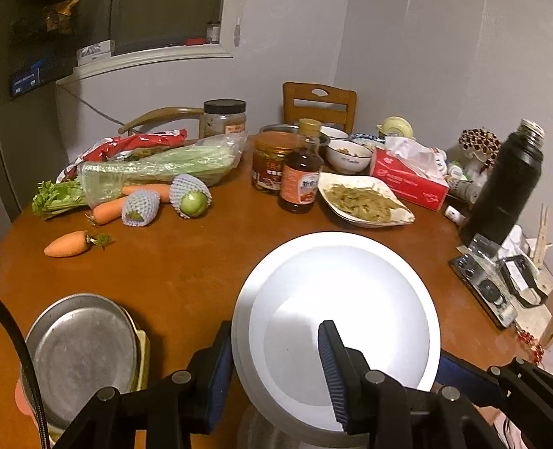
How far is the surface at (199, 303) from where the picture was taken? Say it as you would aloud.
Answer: Twenty-seven centimetres
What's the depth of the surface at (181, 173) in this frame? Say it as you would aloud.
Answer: Forty centimetres
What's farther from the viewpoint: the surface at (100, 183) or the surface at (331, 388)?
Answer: The surface at (100, 183)
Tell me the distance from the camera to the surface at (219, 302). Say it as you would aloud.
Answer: Twenty-eight centimetres
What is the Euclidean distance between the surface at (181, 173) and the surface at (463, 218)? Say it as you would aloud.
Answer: Fifty-eight centimetres
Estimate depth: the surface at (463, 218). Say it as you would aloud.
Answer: Forty-seven centimetres
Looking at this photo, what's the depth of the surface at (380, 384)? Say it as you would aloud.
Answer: Seven centimetres
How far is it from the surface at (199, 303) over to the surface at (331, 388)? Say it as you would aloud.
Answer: Twenty-two centimetres
